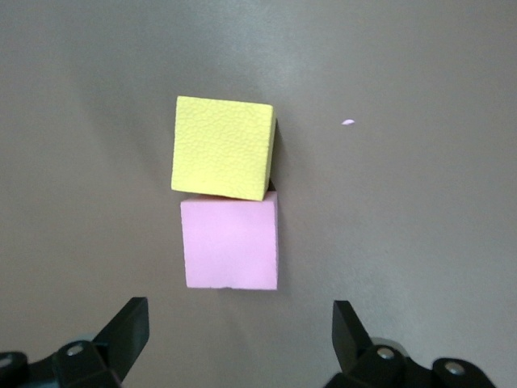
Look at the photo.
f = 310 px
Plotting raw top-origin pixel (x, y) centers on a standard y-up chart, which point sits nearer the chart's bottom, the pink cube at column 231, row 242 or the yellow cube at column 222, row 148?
The yellow cube.
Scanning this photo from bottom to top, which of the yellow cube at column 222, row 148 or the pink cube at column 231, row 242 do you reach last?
The yellow cube.
